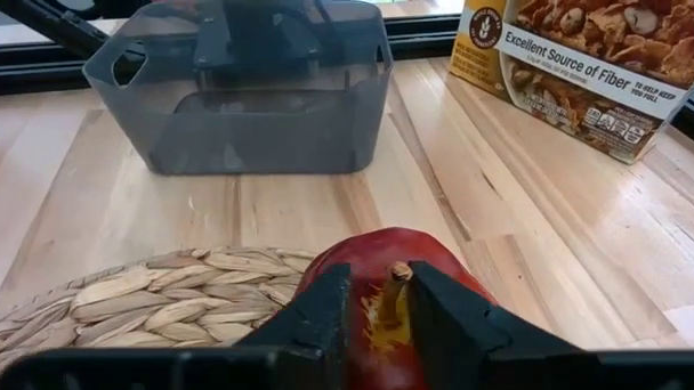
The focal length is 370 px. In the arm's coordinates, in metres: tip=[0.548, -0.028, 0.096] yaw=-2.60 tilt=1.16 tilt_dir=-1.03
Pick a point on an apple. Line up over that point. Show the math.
Apple: pixel (378, 284)
Going straight down, the gripper lands at: (384, 271)
Gap right in the image: about -0.002 m
Gap up in the image: about -0.005 m
Image right, in the arm's axes = (cos(yaw), sin(yaw)) = (cos(-2.60), sin(-2.60)) = (-0.857, -0.516)
Image up, in the arm's axes = (-sin(yaw), cos(yaw)) = (0.516, -0.857)
Move = gap right * image right + gap up * image up = -0.002 * (-0.857, -0.516) + (-0.005) * (0.516, -0.857) = (-0.001, 0.005) m
Target = tip + move = (0.548, -0.028) + (-0.001, 0.005) = (0.547, -0.023) m
Distance to move = sqrt((-0.001)^2 + 0.005^2) = 0.005 m
Lined up already (within 0.02 m)? 0.005 < 0.02, so yes
